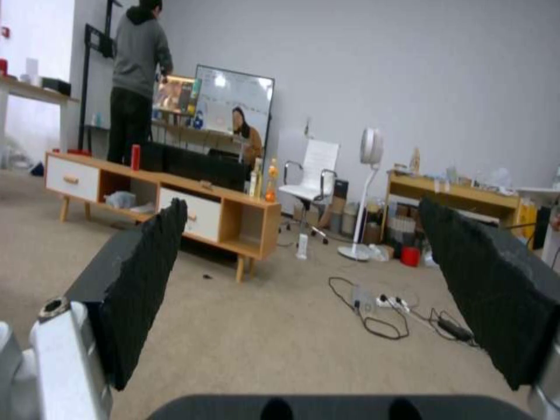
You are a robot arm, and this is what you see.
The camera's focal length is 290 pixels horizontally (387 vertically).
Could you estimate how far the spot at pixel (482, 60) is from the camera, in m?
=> 3.92 m
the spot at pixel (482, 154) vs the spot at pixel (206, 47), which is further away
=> the spot at pixel (206, 47)
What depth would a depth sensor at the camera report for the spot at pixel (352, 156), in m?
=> 4.38 m
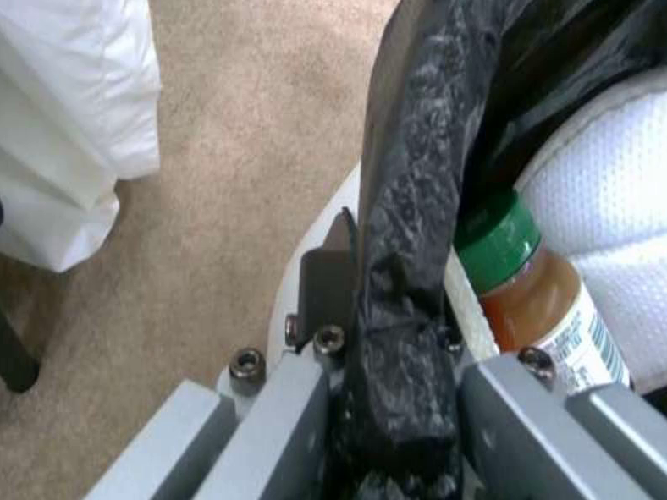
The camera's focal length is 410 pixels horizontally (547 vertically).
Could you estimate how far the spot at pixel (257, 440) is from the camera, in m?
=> 0.07 m
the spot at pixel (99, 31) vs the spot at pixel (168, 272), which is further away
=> the spot at pixel (168, 272)
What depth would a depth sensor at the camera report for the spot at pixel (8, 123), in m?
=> 0.26 m
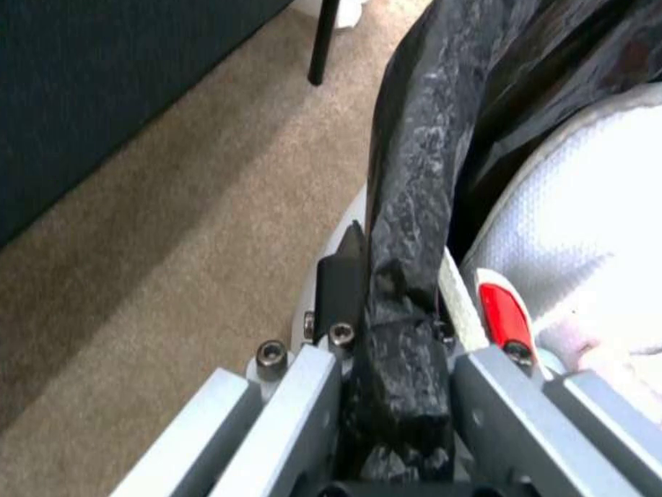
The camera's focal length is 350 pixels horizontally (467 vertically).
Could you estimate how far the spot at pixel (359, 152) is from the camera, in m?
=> 0.55 m
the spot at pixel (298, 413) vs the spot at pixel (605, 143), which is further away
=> the spot at pixel (605, 143)
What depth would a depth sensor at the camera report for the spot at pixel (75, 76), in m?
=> 0.20 m
